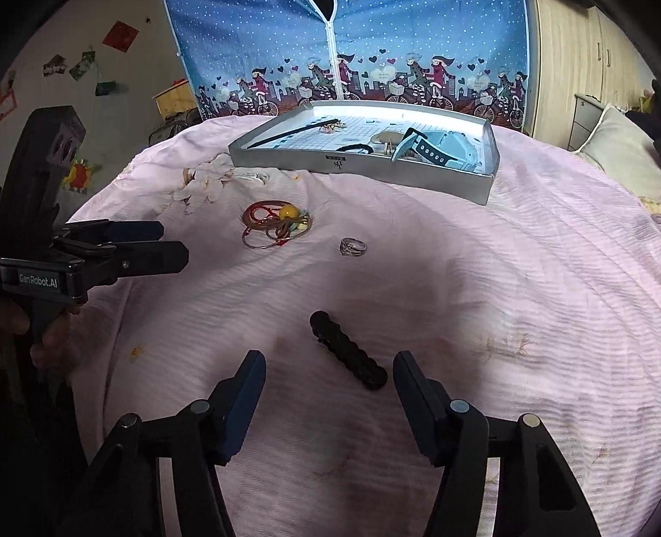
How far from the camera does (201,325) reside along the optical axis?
0.150 meters

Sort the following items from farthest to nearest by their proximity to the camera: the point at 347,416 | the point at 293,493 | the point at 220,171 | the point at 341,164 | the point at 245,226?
the point at 220,171, the point at 341,164, the point at 245,226, the point at 347,416, the point at 293,493

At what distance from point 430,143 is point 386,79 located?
82.2cm

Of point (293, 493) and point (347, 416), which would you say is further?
point (347, 416)

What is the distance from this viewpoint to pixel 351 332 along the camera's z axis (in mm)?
149

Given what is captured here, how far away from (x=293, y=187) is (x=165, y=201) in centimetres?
18.8

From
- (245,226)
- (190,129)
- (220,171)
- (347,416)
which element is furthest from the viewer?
(190,129)

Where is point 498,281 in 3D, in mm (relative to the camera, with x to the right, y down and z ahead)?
(118, 7, 154)

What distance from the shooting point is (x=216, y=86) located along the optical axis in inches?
36.83

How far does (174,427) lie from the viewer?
57 mm

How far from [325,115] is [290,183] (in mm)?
281

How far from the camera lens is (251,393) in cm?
8.8

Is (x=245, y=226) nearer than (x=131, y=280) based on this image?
No

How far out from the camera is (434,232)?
0.197 m

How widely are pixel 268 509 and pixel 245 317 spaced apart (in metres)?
0.115

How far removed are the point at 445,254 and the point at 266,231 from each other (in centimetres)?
15.6

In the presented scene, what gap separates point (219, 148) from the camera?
40.9 centimetres

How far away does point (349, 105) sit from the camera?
43.7 cm

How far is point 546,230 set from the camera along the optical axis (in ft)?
0.585

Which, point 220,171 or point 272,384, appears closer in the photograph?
point 272,384

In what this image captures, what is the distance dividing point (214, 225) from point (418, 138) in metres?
0.230

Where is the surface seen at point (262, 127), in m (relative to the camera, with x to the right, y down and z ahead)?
(-0.115, -0.245, 0.392)

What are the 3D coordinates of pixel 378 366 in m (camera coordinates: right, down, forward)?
(0.025, 0.051, 0.127)
